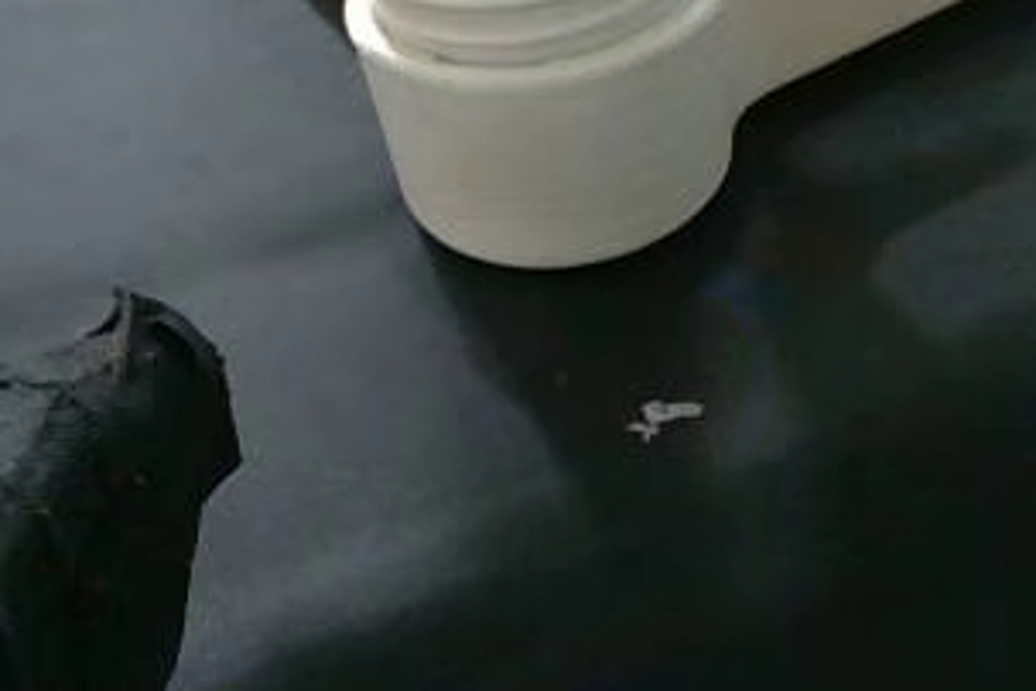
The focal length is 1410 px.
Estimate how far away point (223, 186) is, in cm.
22.2
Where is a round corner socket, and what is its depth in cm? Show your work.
Pixel: (572, 162)
Edges: (385, 129), (736, 106)
Size in pixels = √((736 − 385)² + (129 − 106)²) = 352 px
Physical size ≈ 4.8 cm
Depth = focal length × physical size ÷ size in pixels = 1410 × 4.8 ÷ 352 = 19.2 cm
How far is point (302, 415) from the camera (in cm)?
18.0
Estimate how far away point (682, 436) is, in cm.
16.8
